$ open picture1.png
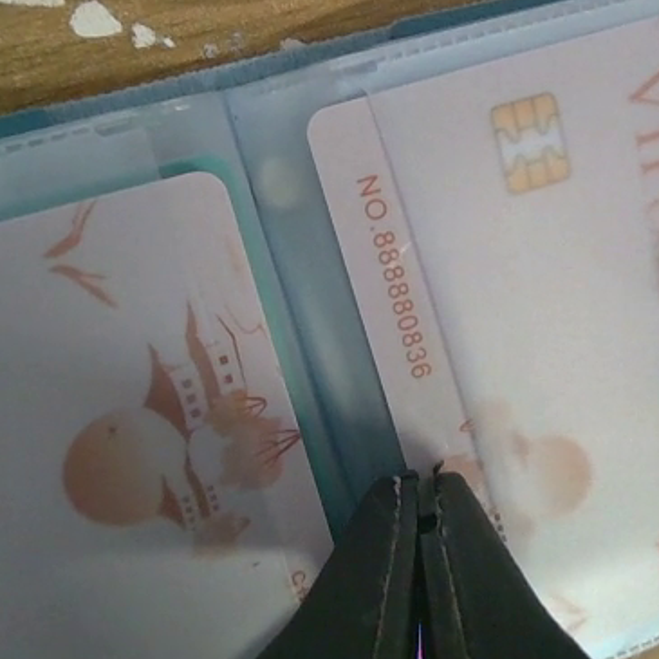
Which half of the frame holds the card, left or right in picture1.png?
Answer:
right
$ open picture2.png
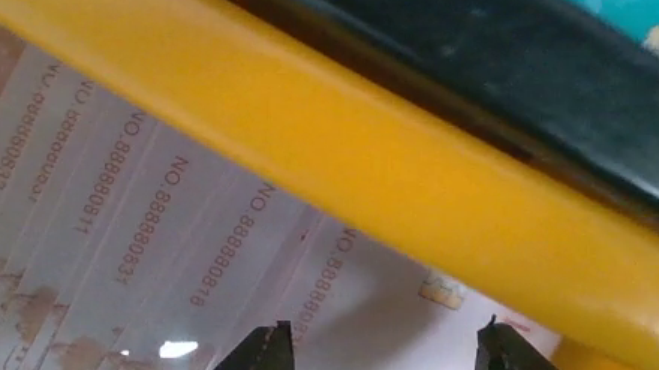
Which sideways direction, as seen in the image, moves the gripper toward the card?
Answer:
left
